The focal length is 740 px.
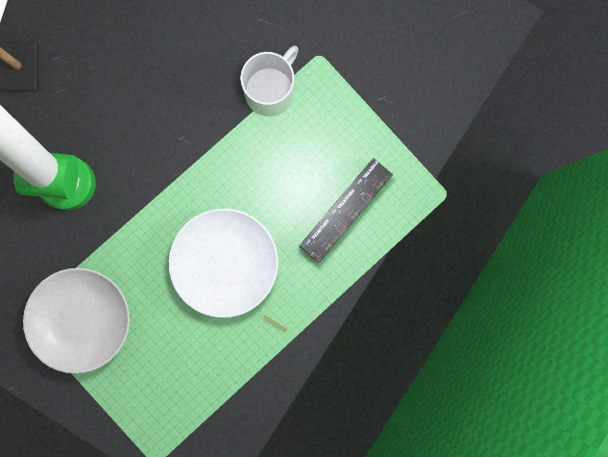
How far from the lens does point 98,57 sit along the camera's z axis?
51.36 inches

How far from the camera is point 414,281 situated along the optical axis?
2174mm

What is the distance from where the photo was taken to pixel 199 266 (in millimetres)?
1279

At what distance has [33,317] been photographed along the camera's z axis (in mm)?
1252

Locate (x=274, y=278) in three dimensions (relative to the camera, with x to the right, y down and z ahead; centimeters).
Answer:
(-5.0, 8.3, 124.7)

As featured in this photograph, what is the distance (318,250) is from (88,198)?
0.398 m

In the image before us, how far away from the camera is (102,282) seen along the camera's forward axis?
1260 mm

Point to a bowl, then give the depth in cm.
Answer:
(76, 320), 127.1 cm

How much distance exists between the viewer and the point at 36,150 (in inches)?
41.31

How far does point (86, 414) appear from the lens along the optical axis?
1.266 metres

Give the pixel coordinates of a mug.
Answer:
(269, 82)

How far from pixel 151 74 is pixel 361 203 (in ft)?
1.407

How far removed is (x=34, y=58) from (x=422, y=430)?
3.841 ft

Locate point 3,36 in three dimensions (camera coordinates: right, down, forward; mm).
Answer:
(-517, -331, 1305)

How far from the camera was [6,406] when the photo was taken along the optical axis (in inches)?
84.27

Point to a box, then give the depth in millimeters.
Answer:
(346, 210), 1254 millimeters

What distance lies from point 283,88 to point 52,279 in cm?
50.5
